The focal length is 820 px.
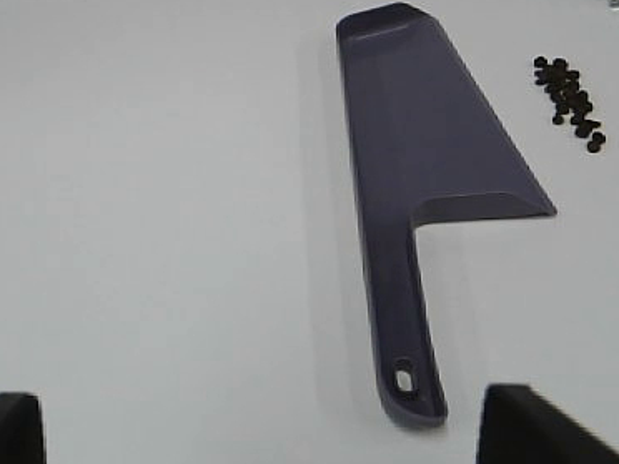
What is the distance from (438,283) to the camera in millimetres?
439

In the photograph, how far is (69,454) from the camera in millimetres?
378

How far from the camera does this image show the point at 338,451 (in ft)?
1.238

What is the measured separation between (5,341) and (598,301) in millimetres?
305

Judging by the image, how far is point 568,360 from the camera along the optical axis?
1.340 ft

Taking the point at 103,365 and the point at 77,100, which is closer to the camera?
the point at 103,365

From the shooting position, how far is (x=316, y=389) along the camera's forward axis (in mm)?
399

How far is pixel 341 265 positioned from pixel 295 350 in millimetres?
60

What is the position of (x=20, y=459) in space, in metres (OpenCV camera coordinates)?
(-0.038, 0.030, 0.105)

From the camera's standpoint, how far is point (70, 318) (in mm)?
428

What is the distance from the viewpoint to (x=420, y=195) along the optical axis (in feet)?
1.565

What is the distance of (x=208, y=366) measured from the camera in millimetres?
408

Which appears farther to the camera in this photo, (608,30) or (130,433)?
(608,30)

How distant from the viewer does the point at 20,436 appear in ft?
0.345

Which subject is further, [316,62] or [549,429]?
[316,62]

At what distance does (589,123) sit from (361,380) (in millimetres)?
228

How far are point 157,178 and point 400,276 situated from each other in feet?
0.528

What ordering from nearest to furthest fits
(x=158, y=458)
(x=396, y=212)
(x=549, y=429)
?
1. (x=549, y=429)
2. (x=158, y=458)
3. (x=396, y=212)

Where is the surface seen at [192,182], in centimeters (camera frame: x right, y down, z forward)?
(-7.1, -3.0, 49.1)

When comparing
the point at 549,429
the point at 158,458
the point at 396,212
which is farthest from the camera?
the point at 396,212

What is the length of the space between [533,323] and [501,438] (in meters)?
0.323

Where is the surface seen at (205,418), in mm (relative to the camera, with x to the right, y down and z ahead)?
(-50, 89, 389)

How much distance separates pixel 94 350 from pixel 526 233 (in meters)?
0.241
